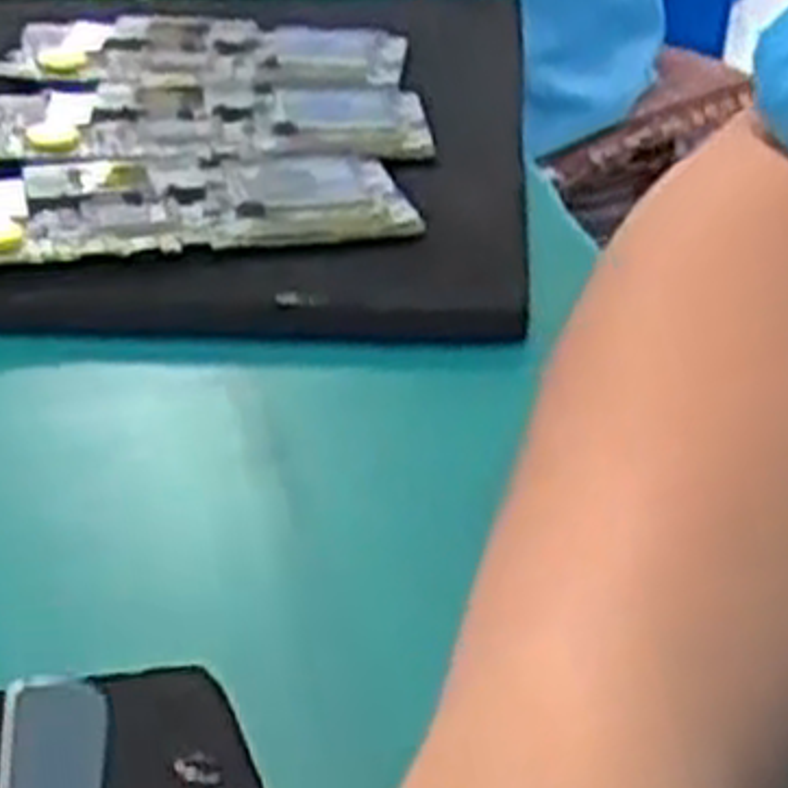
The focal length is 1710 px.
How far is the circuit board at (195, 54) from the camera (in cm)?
70.2
